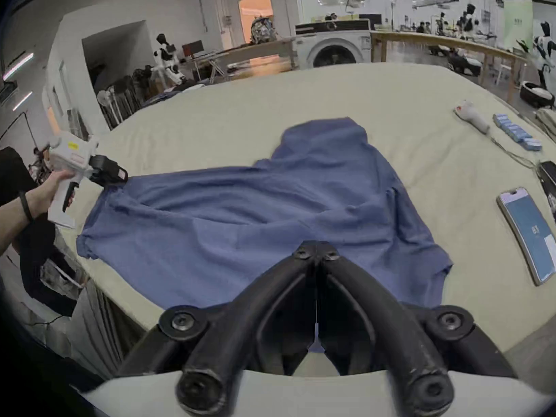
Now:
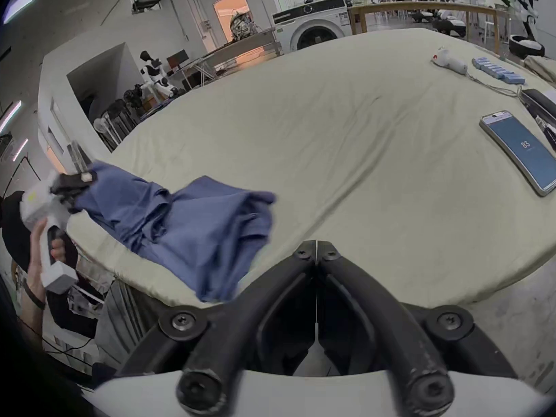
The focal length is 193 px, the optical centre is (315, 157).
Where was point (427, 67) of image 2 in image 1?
[448, 116]
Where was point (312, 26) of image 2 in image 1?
[333, 44]
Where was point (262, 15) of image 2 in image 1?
[284, 23]
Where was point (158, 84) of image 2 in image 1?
[169, 69]
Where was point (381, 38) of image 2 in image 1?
[403, 74]
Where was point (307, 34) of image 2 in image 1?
[325, 51]
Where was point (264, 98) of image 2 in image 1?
[273, 118]
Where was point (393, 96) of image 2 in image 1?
[413, 149]
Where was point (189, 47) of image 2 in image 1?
[206, 39]
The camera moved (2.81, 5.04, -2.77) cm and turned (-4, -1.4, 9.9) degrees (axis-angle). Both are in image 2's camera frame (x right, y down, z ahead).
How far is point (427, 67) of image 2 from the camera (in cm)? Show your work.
Match in image 1: (448, 116)
Lens distortion: too large to triangulate
Depth ≈ 41.0 cm
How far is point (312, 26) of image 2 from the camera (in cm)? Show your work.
Match in image 1: (333, 44)
Lens distortion: too large to triangulate
Depth ≈ 131.4 cm
